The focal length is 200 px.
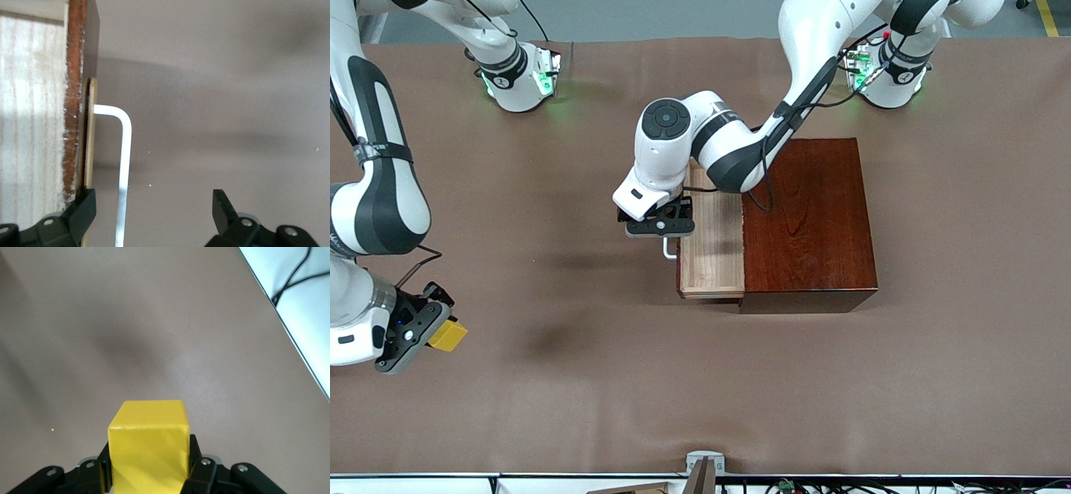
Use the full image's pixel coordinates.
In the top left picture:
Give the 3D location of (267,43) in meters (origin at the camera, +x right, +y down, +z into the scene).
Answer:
(0.174, -0.141, 0.341)

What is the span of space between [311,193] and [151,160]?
319 mm

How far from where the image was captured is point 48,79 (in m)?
0.206

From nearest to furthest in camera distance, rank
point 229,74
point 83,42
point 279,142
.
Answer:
point 83,42 < point 229,74 < point 279,142

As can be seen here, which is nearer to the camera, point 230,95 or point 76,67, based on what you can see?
point 76,67

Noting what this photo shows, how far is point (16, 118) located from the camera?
20.4 cm

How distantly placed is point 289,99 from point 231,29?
0.161m

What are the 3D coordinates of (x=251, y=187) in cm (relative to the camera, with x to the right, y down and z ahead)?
(15.4, 11.2, 35.9)

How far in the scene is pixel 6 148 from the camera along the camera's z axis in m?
0.205

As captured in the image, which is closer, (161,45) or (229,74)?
(161,45)

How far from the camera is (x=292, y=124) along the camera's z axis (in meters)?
0.362

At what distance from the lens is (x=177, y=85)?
32.1 cm

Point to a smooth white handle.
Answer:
(123,170)

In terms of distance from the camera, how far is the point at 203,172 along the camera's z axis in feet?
1.120

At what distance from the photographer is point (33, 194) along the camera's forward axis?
0.692ft

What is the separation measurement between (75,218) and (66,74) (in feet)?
0.284

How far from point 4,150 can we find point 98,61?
167 mm

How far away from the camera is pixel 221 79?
0.332 metres
